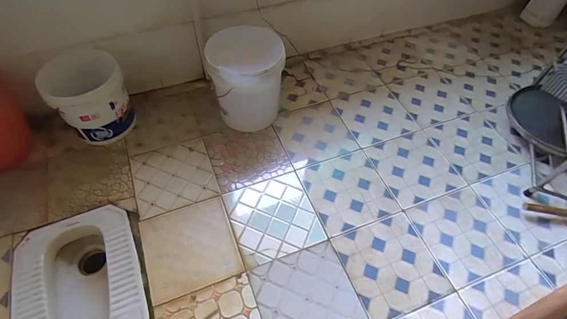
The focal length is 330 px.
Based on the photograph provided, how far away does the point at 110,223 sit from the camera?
1110 millimetres

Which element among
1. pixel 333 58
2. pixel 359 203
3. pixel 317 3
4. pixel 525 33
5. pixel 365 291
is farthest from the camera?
pixel 525 33

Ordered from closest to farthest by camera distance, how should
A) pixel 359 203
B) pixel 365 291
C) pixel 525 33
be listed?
pixel 365 291, pixel 359 203, pixel 525 33

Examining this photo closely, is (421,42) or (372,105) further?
(421,42)

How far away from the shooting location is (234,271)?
1050mm

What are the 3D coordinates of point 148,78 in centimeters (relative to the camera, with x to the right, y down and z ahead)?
(-65.5, -39.3, 159.1)

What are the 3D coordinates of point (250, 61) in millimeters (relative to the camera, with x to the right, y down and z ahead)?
(-124, -367, 1234)

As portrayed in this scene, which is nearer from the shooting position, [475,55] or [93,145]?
[93,145]

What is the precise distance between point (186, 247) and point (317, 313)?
1.536 feet

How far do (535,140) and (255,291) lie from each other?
1.235 meters

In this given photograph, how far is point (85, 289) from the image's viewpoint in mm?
1082

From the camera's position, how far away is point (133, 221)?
3.685 feet

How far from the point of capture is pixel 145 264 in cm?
105.9

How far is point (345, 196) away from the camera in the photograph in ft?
4.019

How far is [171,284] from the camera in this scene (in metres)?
1.017

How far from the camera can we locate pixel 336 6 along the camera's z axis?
1.454 meters

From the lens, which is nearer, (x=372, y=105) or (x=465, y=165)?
(x=465, y=165)

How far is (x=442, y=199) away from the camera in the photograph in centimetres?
122.9

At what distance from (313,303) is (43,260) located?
0.872m

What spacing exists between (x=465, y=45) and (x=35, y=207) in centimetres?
205.9

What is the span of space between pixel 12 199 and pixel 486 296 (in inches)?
64.20

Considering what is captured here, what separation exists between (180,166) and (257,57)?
507 mm

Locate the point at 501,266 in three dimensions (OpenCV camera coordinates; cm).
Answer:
(71.8, 35.1, 109.9)
